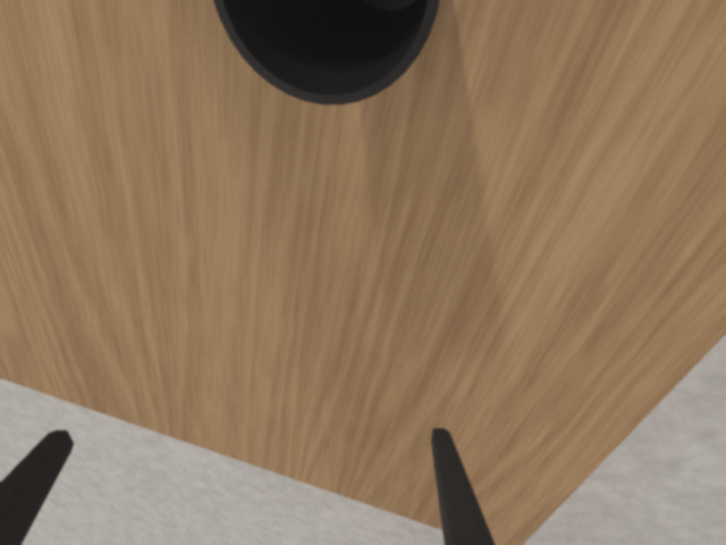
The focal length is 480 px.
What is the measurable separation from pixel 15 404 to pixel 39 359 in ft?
6.93

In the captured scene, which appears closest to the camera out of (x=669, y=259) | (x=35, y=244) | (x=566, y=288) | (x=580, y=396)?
(x=669, y=259)

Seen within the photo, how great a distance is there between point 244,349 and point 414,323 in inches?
5.78

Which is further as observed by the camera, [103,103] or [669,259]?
[103,103]

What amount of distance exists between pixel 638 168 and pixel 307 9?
17.0 cm

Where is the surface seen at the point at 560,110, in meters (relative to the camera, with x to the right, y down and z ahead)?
(0.093, -0.076, 0.224)

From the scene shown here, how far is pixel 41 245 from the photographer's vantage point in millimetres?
370

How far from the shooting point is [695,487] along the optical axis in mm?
1375

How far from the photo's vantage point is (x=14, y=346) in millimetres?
468

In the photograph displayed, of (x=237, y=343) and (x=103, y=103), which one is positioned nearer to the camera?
(x=103, y=103)

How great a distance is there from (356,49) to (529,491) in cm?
38.0

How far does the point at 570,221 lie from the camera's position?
255 mm

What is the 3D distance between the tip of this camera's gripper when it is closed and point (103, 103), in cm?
25.9

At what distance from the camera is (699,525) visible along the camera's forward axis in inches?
57.85

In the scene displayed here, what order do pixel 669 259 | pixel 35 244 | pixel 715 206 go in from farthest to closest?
pixel 35 244
pixel 669 259
pixel 715 206

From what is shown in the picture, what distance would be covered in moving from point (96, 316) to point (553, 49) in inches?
15.43

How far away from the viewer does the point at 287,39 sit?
0.16m

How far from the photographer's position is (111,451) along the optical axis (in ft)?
7.08

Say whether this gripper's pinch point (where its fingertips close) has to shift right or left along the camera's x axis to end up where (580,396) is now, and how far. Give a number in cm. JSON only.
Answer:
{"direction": "right", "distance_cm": 17.3}

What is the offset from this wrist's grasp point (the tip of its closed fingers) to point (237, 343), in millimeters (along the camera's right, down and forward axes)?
(-77, 22, 280)

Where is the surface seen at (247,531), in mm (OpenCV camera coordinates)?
(-560, 1261, 2315)

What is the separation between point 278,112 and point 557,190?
0.505ft

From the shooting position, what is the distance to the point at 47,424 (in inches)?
84.78

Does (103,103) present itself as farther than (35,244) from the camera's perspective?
No

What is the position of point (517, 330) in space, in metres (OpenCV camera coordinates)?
(0.100, 0.038, 0.307)

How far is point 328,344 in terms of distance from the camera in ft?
1.17
